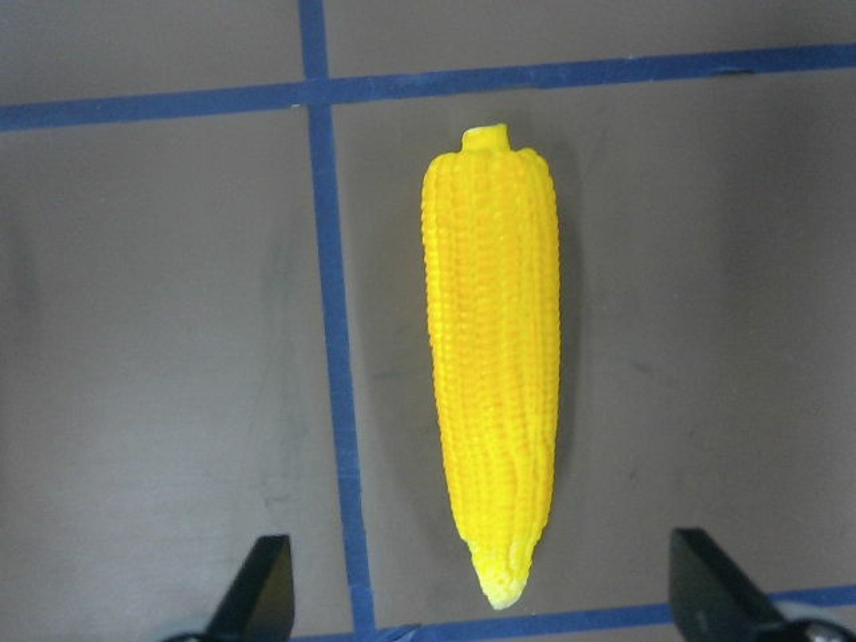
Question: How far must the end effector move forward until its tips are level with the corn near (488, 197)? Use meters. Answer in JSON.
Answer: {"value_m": 0.067}

